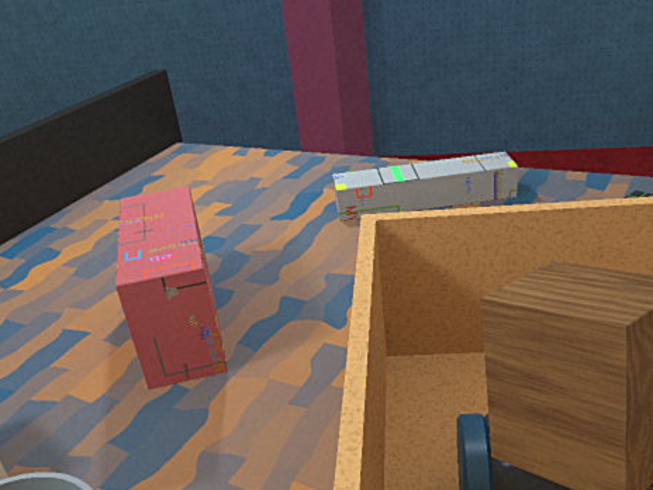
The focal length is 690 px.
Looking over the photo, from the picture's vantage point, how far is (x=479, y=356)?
52.0cm

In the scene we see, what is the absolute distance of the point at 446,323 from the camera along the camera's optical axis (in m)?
0.514

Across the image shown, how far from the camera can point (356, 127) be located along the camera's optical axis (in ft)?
9.226

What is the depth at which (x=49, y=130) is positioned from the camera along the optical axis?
852 millimetres

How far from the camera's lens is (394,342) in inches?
20.75

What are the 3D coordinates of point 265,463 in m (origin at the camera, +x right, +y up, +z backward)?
(-0.040, -0.145, -0.450)

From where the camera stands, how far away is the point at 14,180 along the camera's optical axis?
0.814 metres

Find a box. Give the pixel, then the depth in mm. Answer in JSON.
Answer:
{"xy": [425, 185], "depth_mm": 752}

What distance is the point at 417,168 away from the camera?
0.774 metres

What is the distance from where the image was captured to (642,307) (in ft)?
0.907
